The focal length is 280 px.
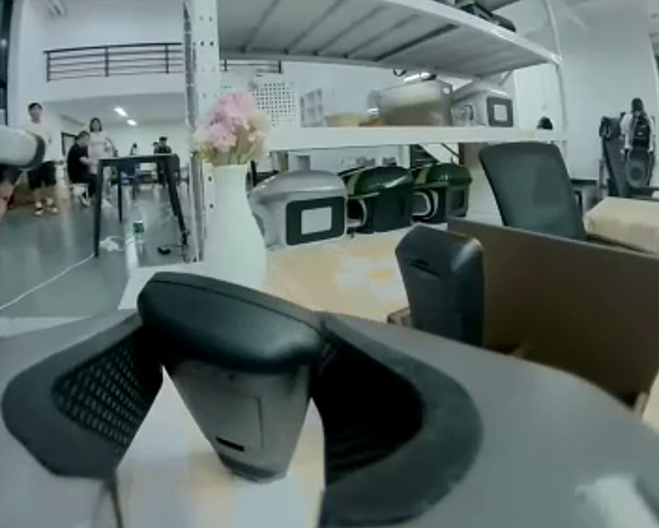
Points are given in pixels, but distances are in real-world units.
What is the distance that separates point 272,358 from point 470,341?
0.391 feet

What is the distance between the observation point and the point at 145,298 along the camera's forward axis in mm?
88

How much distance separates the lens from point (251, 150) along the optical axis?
0.38 m

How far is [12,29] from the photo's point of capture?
184.2 centimetres

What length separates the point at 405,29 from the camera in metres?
0.91

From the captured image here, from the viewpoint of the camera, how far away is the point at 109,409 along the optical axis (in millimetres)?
76

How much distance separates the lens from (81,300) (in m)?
1.14

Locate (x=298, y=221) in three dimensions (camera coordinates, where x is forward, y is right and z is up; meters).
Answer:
(0.897, -0.094, 0.130)

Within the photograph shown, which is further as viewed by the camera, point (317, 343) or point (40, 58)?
point (40, 58)

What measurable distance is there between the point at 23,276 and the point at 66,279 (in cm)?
38.1

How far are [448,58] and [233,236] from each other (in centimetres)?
153.9

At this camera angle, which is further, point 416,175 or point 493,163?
point 416,175

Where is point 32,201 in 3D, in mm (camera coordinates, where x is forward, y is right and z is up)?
(3097, -5007, 722)

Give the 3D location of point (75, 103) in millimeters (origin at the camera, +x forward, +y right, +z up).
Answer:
(3660, -5200, 3110)

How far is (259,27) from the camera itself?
2.445 ft

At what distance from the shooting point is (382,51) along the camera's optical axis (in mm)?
1164

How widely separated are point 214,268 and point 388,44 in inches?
49.85

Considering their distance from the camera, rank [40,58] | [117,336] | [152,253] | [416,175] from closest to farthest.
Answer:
[117,336]
[416,175]
[152,253]
[40,58]

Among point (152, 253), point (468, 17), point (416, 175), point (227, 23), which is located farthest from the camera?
point (152, 253)

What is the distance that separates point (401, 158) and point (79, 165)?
495.7cm

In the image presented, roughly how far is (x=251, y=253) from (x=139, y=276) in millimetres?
242

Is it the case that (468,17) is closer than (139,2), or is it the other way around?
(468,17)

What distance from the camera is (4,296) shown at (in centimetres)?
97.2
